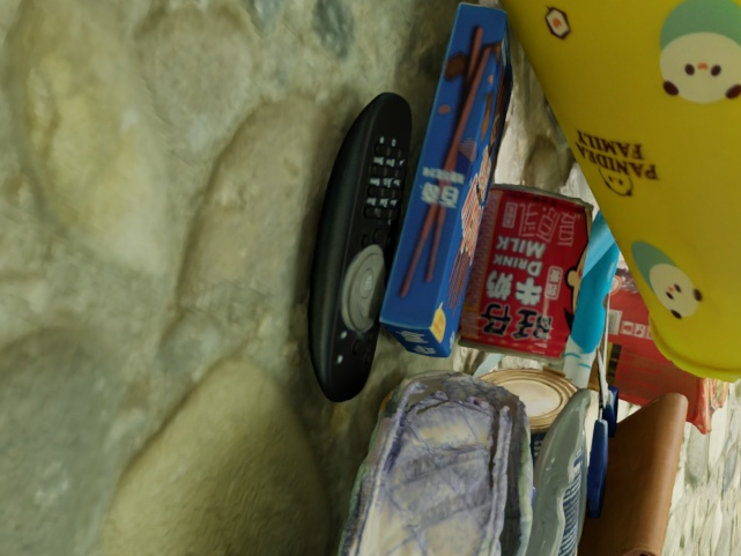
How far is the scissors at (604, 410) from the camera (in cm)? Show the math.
Edges: (607, 326), (597, 517)
Real size across the line of sight ~ 13.0 cm
Size in the image = sqrt((607 - 597)**2 + (517 - 326)**2) = 191 px
Focal length ~ 1060 px
Depth = focal length * real size / size in the image = 1060 * 13.0 / 191 = 72.1 cm
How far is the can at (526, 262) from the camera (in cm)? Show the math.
Edges: (542, 190), (510, 354)
Real size across the line of sight ~ 9.6 cm
Size in the image = sqrt((542 - 510)**2 + (354 - 190)**2) = 167 px
Depth = focal length * real size / size in the image = 1060 * 9.6 / 167 = 60.9 cm
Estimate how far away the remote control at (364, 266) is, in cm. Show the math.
Edges: (384, 92), (327, 397)
Real size across the line of sight ~ 13.5 cm
Size in the image = sqrt((384 - 327)**2 + (397 - 92)**2) = 310 px
Depth = focal length * real size / size in the image = 1060 * 13.5 / 310 = 46.2 cm
